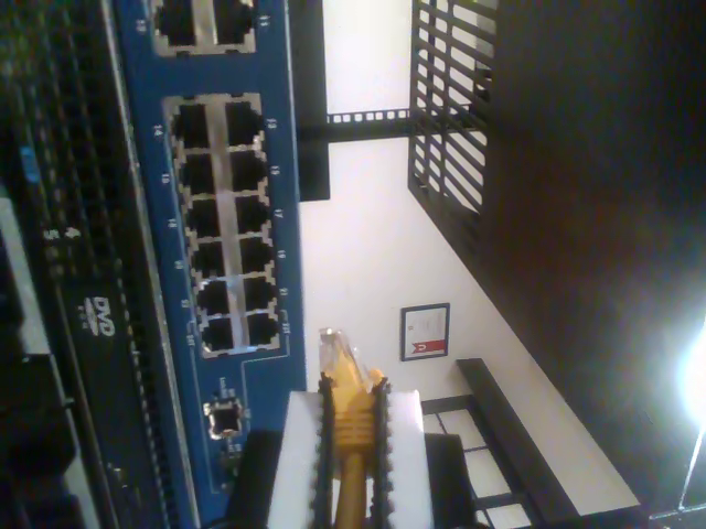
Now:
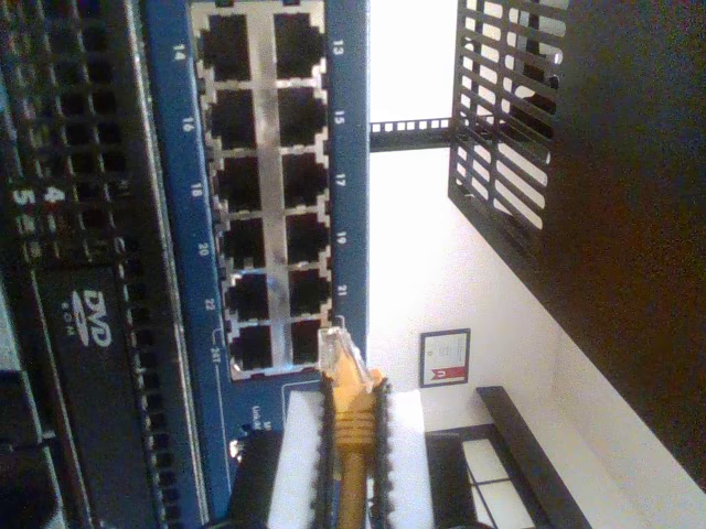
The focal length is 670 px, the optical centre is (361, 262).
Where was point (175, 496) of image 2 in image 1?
[163, 444]
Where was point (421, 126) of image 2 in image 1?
[389, 116]
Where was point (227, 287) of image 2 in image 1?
[198, 290]
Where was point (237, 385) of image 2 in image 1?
[208, 362]
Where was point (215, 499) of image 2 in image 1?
[194, 448]
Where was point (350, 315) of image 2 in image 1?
[290, 309]
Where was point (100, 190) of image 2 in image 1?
[105, 229]
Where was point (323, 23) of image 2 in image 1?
[260, 108]
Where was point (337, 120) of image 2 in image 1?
[273, 172]
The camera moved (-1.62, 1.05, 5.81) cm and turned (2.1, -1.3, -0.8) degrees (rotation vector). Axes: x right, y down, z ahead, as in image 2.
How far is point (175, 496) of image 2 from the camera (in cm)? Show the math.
Same point in image 1: (163, 444)
Lens distortion: small
Corrected for the turn = (163, 444) rotated by (-2.1, 1.3, 0.8) degrees = (175, 467)
Shift in y = 467 - 496 = -29 px
Pixels from centre = 467 - 262 = 205 px
Depth = (focal length × move down - pixels from centre × move ahead) / shift = (670 × 1.05 - 205 × 5.81) / (-29) = (703.5 - 1191.05) / (-29) = -487.55 / (-29) = 16.8 cm
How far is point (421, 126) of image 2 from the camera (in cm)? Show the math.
Same point in image 1: (389, 116)
Lens distortion: small
Corrected for the turn = (389, 116) rotated by (-2.1, 1.3, 0.8) degrees = (406, 142)
Shift in y = 142 - 126 = 16 px
Pixels from centre = 142 - 262 = -120 px
Depth = (focal length × move down - pixels from centre × move ahead) / shift = (670 × 1.05 - (-120) × 5.81) / 16 = (703.5 - (-697.2)) / 16 = 1400.7 / 16 = 87.5 cm
